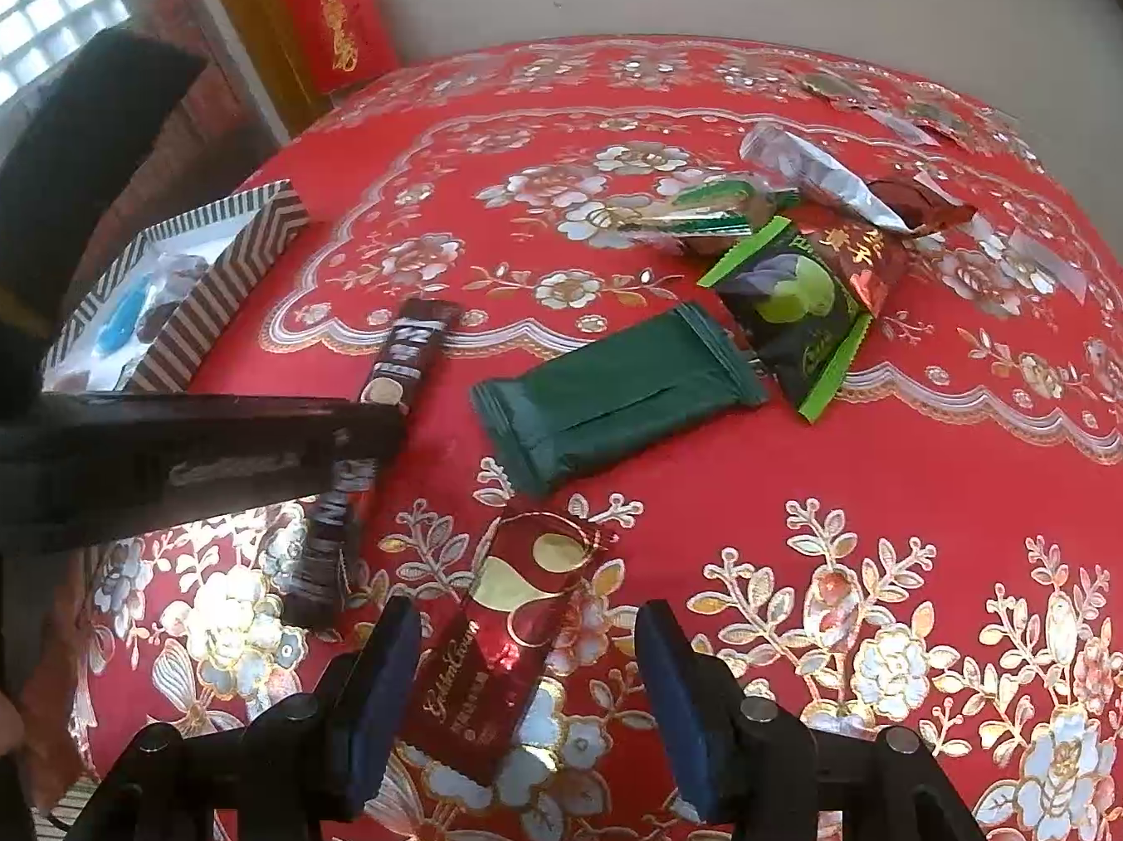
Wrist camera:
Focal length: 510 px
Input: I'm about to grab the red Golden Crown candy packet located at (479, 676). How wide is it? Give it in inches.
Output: Somewhere near 1.1 in.
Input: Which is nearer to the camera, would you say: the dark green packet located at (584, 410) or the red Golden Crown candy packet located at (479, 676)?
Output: The closer one is the red Golden Crown candy packet.
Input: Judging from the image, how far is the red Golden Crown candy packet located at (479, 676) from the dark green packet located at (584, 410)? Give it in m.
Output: Straight line: 0.091 m.
